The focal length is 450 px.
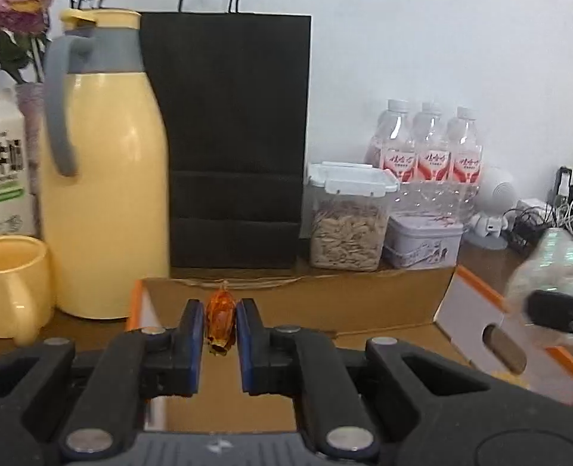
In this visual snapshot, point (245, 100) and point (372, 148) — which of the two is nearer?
point (245, 100)

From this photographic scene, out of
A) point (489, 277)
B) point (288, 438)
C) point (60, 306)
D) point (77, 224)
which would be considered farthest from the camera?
point (489, 277)

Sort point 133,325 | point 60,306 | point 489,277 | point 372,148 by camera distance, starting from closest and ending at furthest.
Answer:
point 133,325
point 60,306
point 489,277
point 372,148

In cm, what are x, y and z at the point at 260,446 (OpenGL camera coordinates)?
(-0.3, -3.2, -6.1)

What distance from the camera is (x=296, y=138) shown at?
0.54 metres

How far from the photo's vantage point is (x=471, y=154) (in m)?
0.67

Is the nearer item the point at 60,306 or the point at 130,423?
the point at 130,423

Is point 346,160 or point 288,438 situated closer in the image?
point 288,438

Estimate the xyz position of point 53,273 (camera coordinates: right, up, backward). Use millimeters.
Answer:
(-239, -45, -416)

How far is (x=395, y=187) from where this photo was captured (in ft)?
1.83

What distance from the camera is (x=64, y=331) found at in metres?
0.40

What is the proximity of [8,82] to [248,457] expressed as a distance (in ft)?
2.26

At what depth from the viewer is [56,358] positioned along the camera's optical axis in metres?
0.08

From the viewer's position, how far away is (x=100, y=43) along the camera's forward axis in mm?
361

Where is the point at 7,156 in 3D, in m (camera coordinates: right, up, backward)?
(-0.322, 0.086, -0.439)

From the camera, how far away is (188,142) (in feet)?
1.75

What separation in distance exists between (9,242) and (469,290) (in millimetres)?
488

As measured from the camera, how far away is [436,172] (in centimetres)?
66.4

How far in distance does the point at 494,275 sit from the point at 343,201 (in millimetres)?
266

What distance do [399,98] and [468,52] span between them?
0.511ft

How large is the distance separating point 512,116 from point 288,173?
18.09 inches

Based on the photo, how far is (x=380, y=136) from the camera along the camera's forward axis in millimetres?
668

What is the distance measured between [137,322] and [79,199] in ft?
0.47
